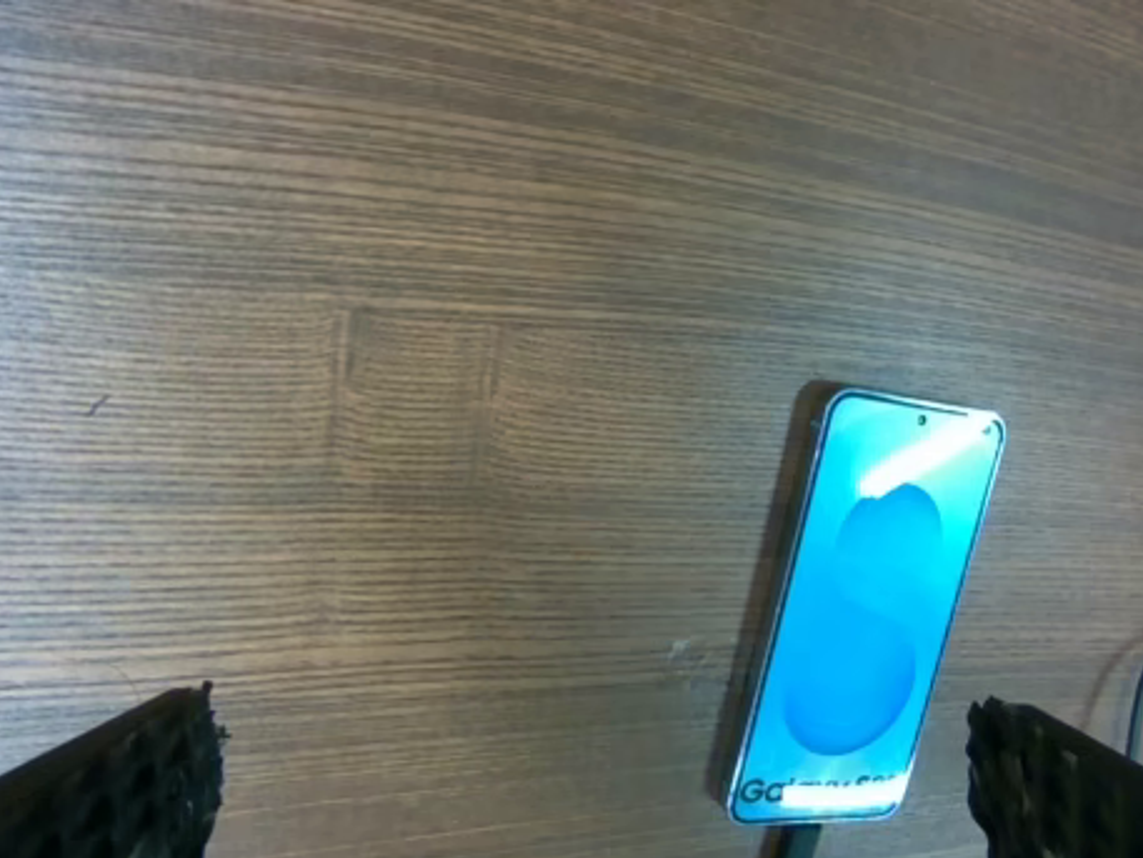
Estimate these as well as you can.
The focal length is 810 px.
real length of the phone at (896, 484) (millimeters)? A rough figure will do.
145
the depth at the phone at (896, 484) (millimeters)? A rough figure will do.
253
